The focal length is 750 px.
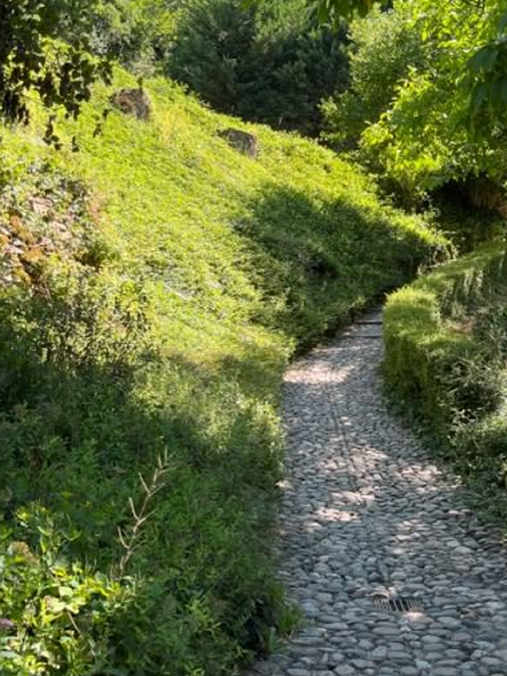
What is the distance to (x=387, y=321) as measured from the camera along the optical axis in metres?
11.5

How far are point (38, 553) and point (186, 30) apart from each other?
30.3 m

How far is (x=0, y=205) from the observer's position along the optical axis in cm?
865

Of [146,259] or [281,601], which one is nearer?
[281,601]

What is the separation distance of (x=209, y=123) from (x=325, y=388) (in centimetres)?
1152

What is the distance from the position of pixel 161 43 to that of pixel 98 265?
23.2 meters

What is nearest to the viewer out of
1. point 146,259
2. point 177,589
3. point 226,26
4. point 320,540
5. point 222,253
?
point 177,589

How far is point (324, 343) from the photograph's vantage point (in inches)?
556

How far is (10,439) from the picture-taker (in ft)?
13.9

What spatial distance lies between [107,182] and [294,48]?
19.1 metres

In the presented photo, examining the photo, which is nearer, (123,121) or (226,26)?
(123,121)

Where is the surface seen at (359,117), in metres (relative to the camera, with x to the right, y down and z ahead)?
(3.50, -7.31, 24.06)

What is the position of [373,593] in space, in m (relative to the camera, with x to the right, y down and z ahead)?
(0.81, 1.66, 5.27)

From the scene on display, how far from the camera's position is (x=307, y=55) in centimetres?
2889

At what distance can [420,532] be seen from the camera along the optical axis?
632 cm

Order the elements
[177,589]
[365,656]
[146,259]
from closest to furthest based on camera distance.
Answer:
[177,589]
[365,656]
[146,259]

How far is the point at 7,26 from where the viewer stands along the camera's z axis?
386 cm

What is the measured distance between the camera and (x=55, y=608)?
306 centimetres

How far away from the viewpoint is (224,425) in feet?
21.9

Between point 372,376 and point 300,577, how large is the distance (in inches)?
252

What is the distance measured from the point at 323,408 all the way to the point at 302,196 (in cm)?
1029

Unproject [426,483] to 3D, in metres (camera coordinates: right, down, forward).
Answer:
(1.66, 1.36, 7.44)

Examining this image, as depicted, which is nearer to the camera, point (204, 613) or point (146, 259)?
point (204, 613)
